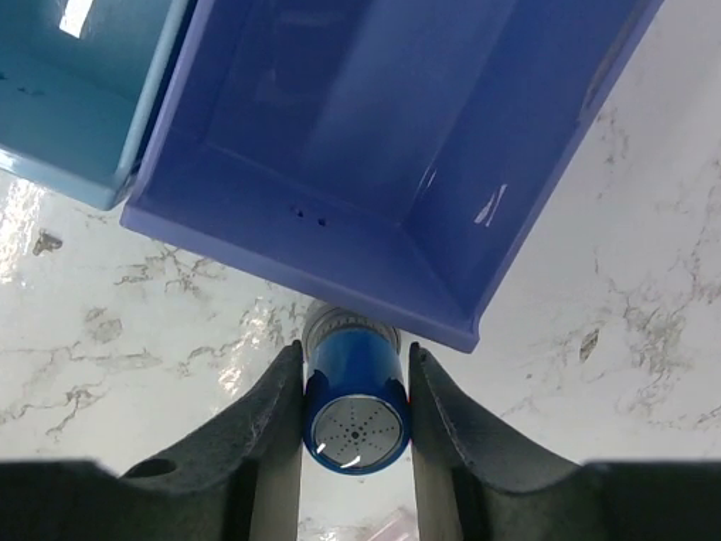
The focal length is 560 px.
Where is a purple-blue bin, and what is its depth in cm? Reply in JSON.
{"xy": [378, 109], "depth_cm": 16.7}
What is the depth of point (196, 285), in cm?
18.6
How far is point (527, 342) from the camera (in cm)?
20.5
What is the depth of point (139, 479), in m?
0.07
